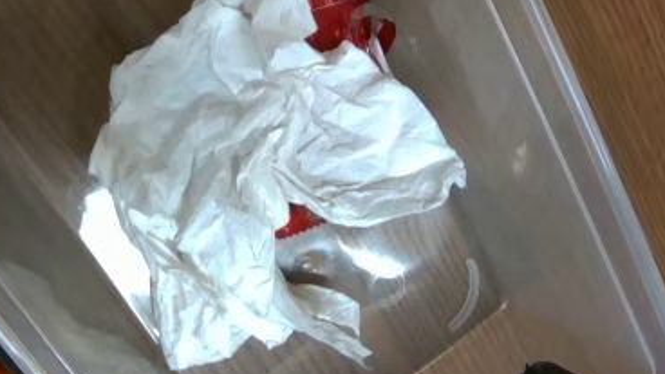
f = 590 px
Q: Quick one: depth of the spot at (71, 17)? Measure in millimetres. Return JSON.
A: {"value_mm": 228}
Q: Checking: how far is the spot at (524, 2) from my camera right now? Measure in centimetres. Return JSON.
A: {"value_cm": 19.2}
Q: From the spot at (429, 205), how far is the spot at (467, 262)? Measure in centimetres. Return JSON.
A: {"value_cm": 7.9}
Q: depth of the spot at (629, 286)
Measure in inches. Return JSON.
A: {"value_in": 9.1}
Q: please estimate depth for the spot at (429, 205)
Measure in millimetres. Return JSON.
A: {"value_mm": 249}
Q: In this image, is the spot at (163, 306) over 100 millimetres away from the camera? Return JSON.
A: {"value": true}
